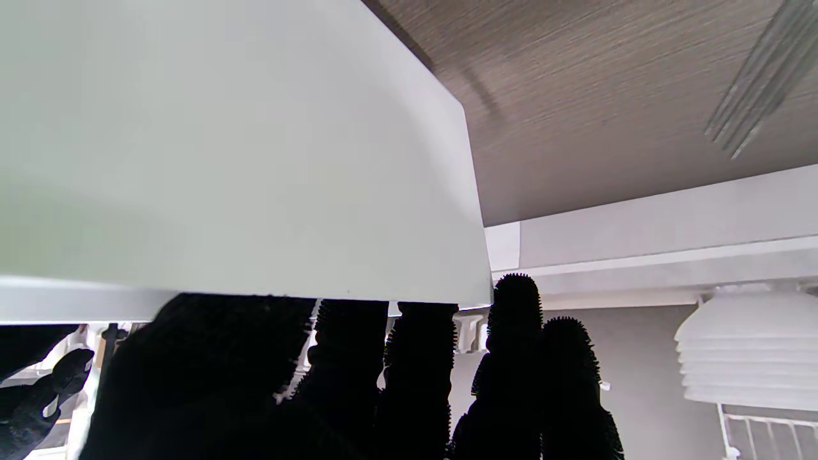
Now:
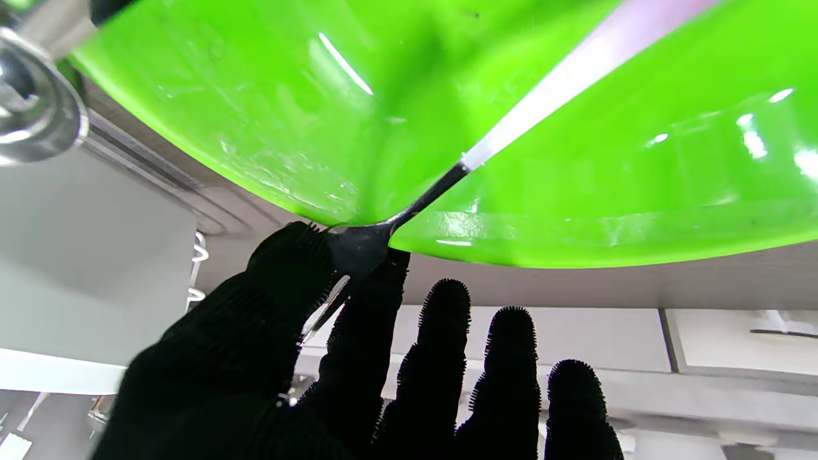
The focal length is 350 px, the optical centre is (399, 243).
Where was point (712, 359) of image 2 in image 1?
out of view
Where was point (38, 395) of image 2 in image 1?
hidden
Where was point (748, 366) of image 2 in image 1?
out of view
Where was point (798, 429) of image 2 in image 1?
out of view
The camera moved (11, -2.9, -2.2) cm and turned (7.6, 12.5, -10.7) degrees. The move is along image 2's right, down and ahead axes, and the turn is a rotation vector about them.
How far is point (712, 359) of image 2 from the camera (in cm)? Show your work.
In image 1: out of view, so can't triangulate
Depth: about 27.2 cm
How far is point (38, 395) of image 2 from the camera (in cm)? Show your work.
In image 1: hidden, so can't triangulate
Depth: about 57.3 cm
